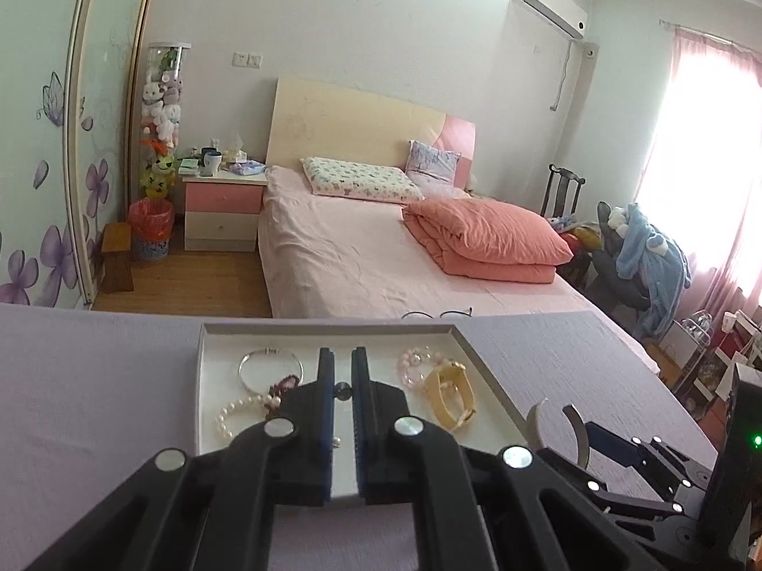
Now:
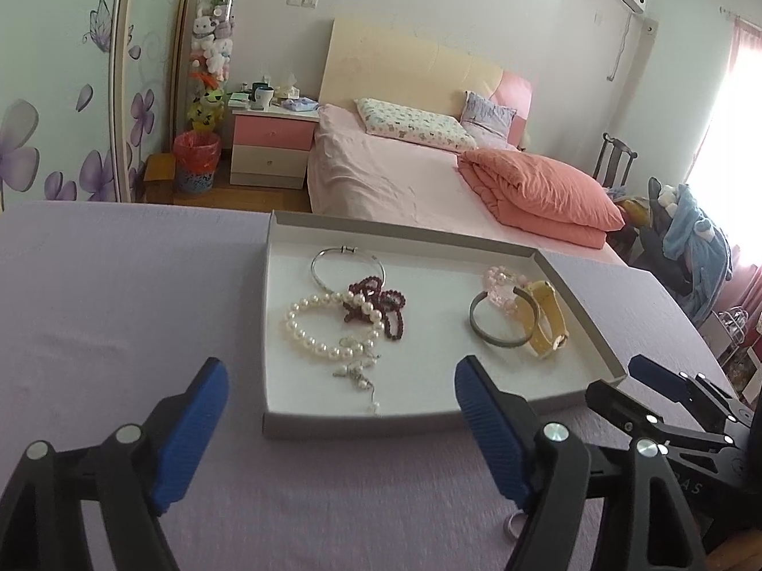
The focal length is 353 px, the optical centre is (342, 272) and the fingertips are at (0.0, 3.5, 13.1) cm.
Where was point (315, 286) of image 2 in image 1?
[241, 388]
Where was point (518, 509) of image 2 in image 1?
[420, 566]
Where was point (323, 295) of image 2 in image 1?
[246, 398]
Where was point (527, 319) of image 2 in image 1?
[435, 398]
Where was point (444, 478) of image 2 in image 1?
[351, 544]
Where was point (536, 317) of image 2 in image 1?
[443, 397]
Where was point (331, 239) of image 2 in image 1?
[256, 342]
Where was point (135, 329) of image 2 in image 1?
[100, 431]
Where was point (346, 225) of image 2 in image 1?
[267, 328]
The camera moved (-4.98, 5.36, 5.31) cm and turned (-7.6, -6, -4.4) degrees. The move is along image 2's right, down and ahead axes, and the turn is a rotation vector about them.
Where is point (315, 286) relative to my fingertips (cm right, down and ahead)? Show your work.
Same point in image 1: (241, 388)
Lens distortion: too large to triangulate
Depth ≈ 30.7 cm
Right of the camera = (x − centre x) × depth / focal length = (315 − 342) × 30.7 / 353 = -2.3 cm
Down from the camera = (y − centre y) × depth / focal length = (286 − 272) × 30.7 / 353 = 1.2 cm
Offset = (right, down, depth) − fingertips = (-2.3, 1.2, 30.7) − (0.0, 3.5, 13.1) = (-2.3, -2.3, 17.6) cm
Between the fingers? no
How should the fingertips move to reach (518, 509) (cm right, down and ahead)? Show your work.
Same point in image 1: (420, 566)
Lens distortion: too large to triangulate
Depth ≈ 17.5 cm
Right of the camera ≈ 11.9 cm
Down from the camera ≈ 15.9 cm
Offset = (right, down, depth) − fingertips = (11.9, 15.9, 17.5) − (0.0, 3.5, 13.1) = (11.9, 12.4, 4.4) cm
Between the fingers? no
